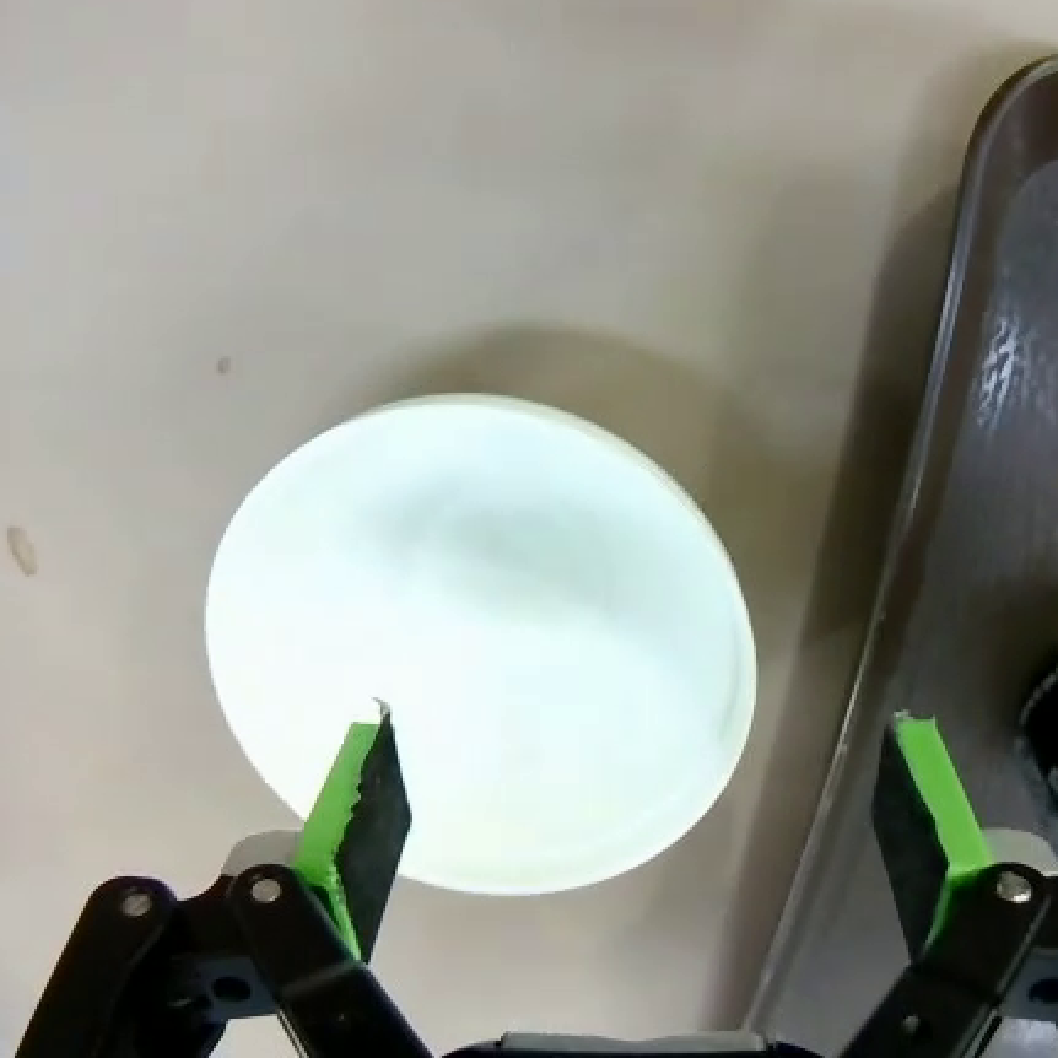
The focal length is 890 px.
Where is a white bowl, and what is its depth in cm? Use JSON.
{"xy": [474, 560], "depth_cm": 20.6}
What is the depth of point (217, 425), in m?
0.208
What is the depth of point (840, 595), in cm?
21.1
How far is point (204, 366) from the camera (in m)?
0.203
